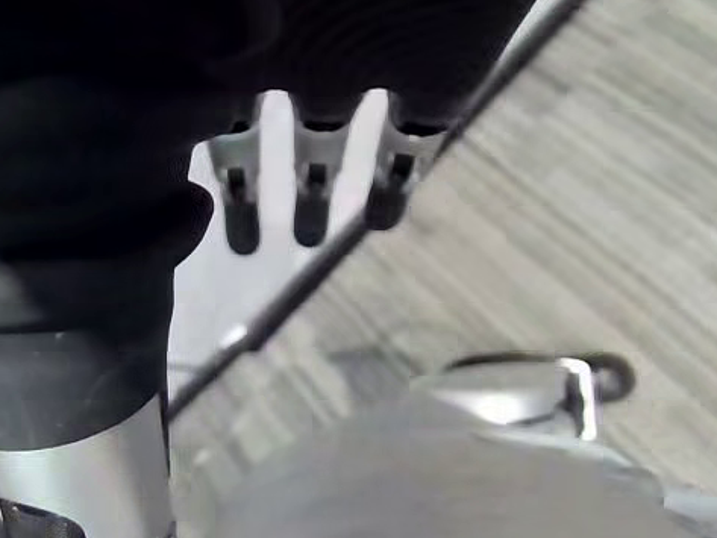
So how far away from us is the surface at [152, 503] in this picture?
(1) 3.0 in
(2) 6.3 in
1
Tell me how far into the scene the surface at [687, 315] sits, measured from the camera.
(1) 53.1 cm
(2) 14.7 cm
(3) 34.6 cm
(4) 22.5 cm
1
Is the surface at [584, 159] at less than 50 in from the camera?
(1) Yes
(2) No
1
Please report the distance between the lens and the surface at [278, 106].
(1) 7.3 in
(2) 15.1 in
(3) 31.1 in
2
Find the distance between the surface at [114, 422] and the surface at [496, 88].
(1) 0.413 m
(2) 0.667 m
2
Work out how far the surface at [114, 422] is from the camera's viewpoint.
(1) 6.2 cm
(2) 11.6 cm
1
